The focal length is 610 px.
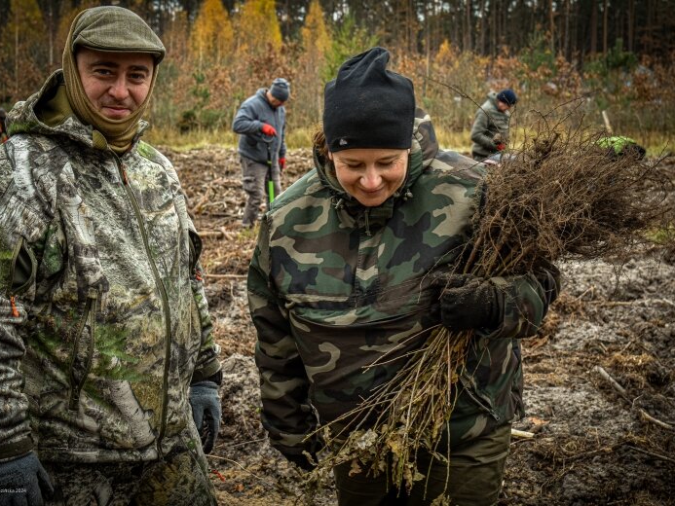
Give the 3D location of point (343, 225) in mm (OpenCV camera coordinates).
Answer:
(20, -95, 2104)

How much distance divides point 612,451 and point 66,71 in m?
3.50

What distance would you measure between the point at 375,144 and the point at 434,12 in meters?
38.3

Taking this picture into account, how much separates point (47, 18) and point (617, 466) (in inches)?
1667

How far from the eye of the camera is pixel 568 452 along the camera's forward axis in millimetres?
3658

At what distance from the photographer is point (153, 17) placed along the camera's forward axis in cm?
4467

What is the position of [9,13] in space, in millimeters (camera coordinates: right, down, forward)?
(-17684, -12936, 32608)

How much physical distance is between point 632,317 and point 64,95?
16.6ft

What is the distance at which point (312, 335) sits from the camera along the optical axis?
6.82ft

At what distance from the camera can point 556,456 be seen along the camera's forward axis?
365 centimetres

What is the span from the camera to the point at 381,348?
2.02 metres

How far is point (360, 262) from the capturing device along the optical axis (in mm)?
2053

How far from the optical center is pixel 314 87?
54.8 feet

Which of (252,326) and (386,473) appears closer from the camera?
(386,473)

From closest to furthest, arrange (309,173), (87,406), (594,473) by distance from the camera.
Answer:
(87,406)
(309,173)
(594,473)

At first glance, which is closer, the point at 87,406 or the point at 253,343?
the point at 87,406

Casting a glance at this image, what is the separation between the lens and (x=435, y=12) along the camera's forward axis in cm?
3745

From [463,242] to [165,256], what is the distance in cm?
101

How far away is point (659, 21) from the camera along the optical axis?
30714 millimetres

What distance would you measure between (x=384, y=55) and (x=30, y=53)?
2505 cm

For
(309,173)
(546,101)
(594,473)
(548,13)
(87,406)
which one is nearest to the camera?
(87,406)

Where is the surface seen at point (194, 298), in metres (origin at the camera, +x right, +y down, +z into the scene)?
(-0.56, 0.18, 2.37)

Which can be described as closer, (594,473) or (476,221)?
(476,221)
